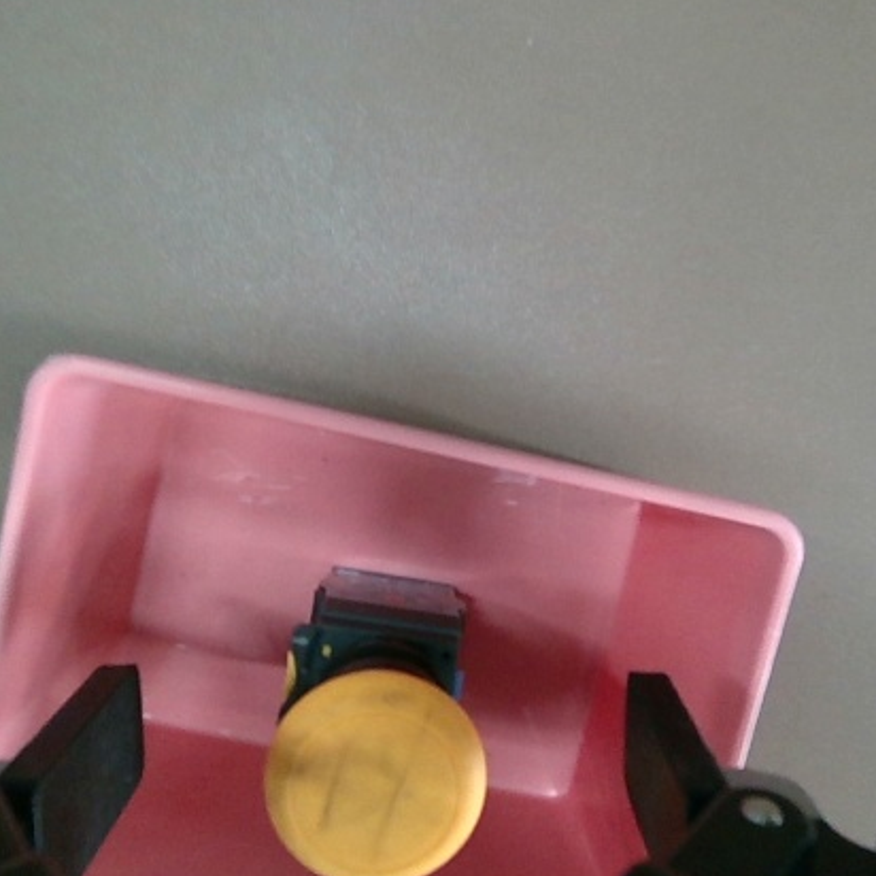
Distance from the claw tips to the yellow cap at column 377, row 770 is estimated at 24 millimeters.
